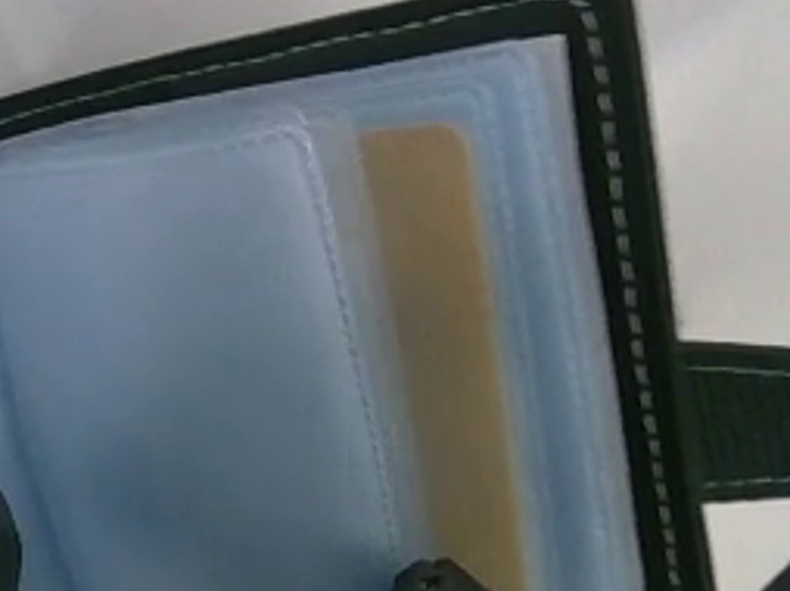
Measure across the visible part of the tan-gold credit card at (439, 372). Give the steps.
Real size ~ 1.1 cm
Endpoints: (402, 378), (500, 364)
Size in the image = sqrt((500 - 402)**2 + (378 - 364)**2) = 99 px
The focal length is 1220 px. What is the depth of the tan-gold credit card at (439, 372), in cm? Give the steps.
Depth = focal length * real size / size in the image = 1220 * 1.1 / 99 = 13.6 cm
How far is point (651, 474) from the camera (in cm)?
13.4
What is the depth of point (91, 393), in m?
0.15
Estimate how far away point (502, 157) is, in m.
0.13
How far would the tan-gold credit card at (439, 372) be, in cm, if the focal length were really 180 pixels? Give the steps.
Depth = focal length * real size / size in the image = 180 * 1.1 / 99 = 2.0 cm
